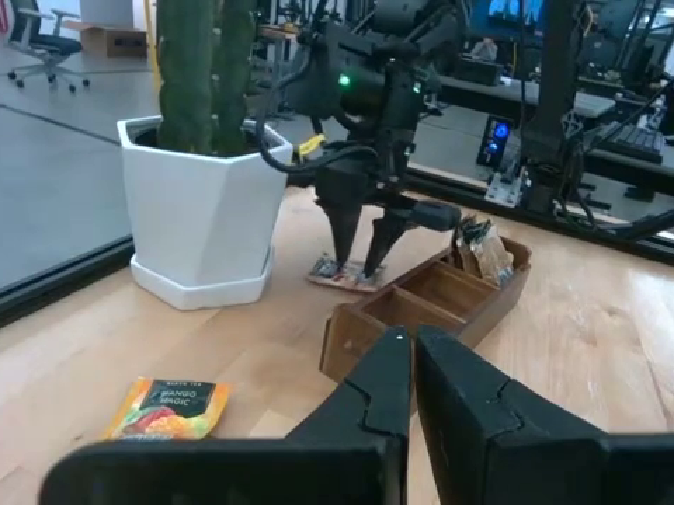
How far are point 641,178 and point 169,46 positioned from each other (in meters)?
1.117

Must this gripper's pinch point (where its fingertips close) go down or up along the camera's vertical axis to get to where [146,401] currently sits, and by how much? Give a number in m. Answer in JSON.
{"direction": "down", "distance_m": 0.077}

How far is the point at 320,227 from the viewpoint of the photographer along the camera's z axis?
587 mm

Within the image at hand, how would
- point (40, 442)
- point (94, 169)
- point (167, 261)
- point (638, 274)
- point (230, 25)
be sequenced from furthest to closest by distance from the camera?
point (94, 169) > point (638, 274) > point (167, 261) > point (230, 25) > point (40, 442)

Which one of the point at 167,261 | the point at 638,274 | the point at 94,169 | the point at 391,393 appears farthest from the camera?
the point at 94,169

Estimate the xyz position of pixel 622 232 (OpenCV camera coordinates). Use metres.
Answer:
(0.448, -0.032, 0.681)

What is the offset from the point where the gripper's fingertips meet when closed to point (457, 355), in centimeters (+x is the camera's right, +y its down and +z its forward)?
(0.5, -0.1, -2.5)

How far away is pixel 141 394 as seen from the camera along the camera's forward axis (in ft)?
1.012

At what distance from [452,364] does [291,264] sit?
16.59 inches

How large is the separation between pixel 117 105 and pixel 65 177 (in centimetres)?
147.6

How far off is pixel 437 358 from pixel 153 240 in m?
0.345

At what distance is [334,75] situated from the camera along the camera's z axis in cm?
37.1

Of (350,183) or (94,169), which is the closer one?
(350,183)

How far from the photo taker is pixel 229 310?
1.341 feet

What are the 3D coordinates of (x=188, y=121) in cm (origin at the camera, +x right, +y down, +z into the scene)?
(-11.4, -10.2, 35.9)

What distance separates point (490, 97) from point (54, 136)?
2909 millimetres

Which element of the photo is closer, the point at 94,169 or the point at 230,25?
the point at 230,25

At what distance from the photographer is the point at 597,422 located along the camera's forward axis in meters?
0.340

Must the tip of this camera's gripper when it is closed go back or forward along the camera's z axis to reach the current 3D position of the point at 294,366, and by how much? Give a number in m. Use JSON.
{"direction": "forward", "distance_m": 0.246}

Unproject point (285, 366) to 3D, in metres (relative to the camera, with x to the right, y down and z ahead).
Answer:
(-0.039, 0.088, 0.354)

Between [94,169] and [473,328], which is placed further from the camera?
[94,169]

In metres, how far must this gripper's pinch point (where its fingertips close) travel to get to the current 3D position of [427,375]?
0.021

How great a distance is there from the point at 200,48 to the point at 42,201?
2.279 meters

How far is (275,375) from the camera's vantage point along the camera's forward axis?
0.344 metres

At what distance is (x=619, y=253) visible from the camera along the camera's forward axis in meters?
0.661

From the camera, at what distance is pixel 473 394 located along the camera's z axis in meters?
0.068

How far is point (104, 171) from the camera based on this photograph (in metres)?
2.634
